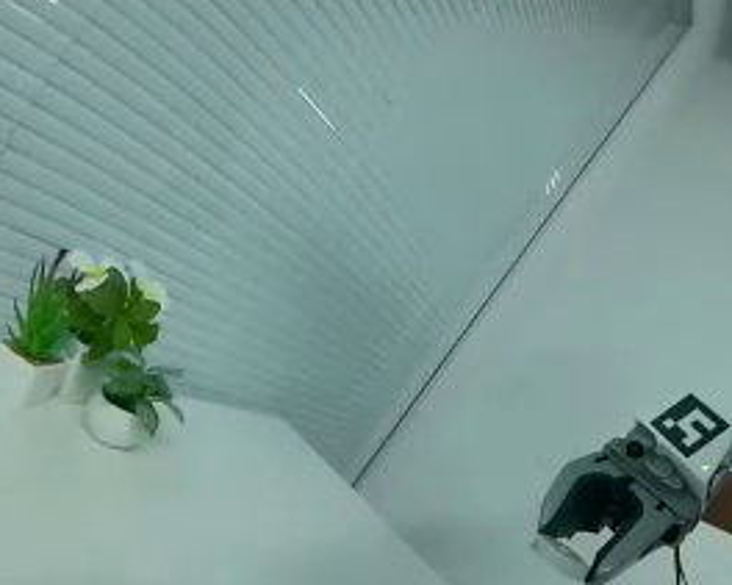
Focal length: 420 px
Estimate depth: the blinds near 284,79.
Approximately 0.527 meters.

Estimate depth: pixel 542,250.
Approximately 1.110 meters.

Estimate depth: pixel 525,561.
Approximately 0.766 meters.

Estimate depth: pixel 336,242.
Approximately 0.688 meters.

Estimate depth: pixel 553,442.
Approximately 0.884 meters.

Estimate depth: pixel 597,322.
Approximately 0.974 meters.

Would you say pixel 722,134 or pixel 145,472 is farther from the camera?
Pixel 722,134.

